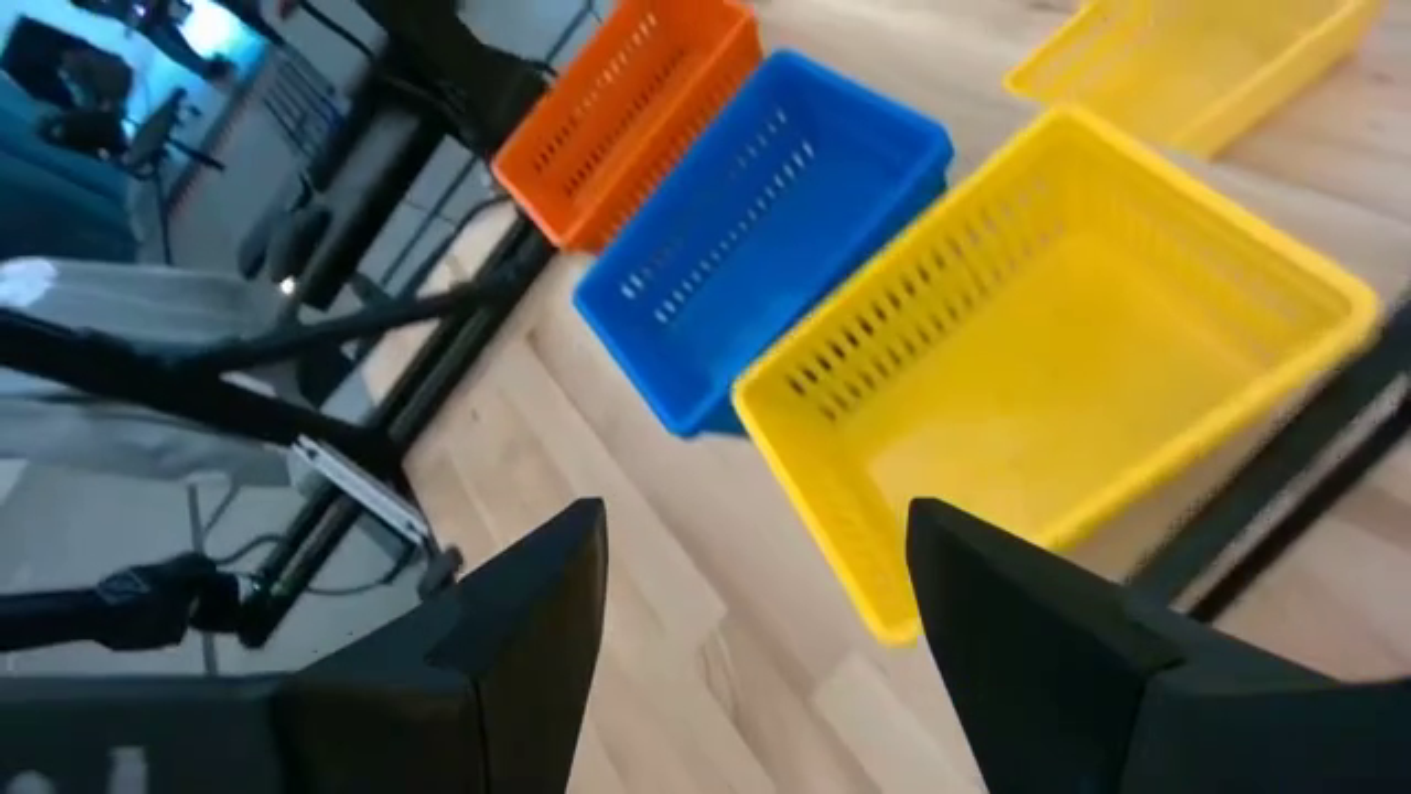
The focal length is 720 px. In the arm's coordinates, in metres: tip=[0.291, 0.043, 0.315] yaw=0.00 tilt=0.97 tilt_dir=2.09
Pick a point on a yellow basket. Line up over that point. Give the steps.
Yellow basket: at (1085, 320)
Where the gripper would land: (1117, 670)
Offset right in the image ≈ 0.036 m (measured in the arm's xy plane; from this camera angle, the point appears left of the landing spot)
Offset up in the image ≈ 0.109 m
Image right, in the arm's axes = (cos(yaw), sin(yaw)) = (cos(0.00), sin(0.00)) = (1.000, 0.000)
Image up, in the arm's axes = (-sin(yaw), cos(yaw)) = (0.000, 1.000)
Move = offset right × image right + offset up × image up = 0.036 × (1.000, 0.000) + 0.109 × (0.000, 1.000) = (0.036, 0.109) m
Goal = tip + move = (0.291, 0.043) + (0.036, 0.109) = (0.327, 0.152) m
Distance to move = √(0.036² + 0.109²) = 0.115 m
Already lined up (within 0.02 m)? 0.115 ≥ 0.02, so no
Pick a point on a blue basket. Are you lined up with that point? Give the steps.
Blue basket: at (810, 173)
Where the gripper would land: (1117, 670)
Offset right in the image ≈ -0.066 m
Offset up in the image ≈ 0.227 m
Image right, in the arm's axes = (cos(yaw), sin(yaw)) = (cos(0.00), sin(0.00)) = (1.000, 0.000)
Image up, in the arm's axes = (-sin(yaw), cos(yaw)) = (0.000, 1.000)
Move = offset right × image right + offset up × image up = -0.066 × (1.000, 0.000) + 0.227 × (0.000, 1.000) = (-0.066, 0.227) m
Goal = tip + move = (0.291, 0.043) + (-0.066, 0.227) = (0.225, 0.270) m
Distance to move = √((-0.066)² + 0.227²) = 0.236 m
Lined up (within 0.02 m)? 0.236 ≥ 0.02, so no
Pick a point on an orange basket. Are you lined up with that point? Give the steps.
Orange basket: at (644, 89)
Where the gripper would land: (1117, 670)
Offset right in the image ≈ -0.163 m
Offset up in the image ≈ 0.334 m
Image right, in the arm's axes = (cos(yaw), sin(yaw)) = (cos(0.00), sin(0.00)) = (1.000, 0.000)
Image up, in the arm's axes = (-sin(yaw), cos(yaw)) = (0.000, 1.000)
Move = offset right × image right + offset up × image up = -0.163 × (1.000, 0.000) + 0.334 × (0.000, 1.000) = (-0.163, 0.334) m
Goal = tip + move = (0.291, 0.043) + (-0.163, 0.334) = (0.128, 0.377) m
Distance to move = √((-0.163)² + 0.334²) = 0.372 m
Lined up (within 0.02 m)? 0.372 ≥ 0.02, so no
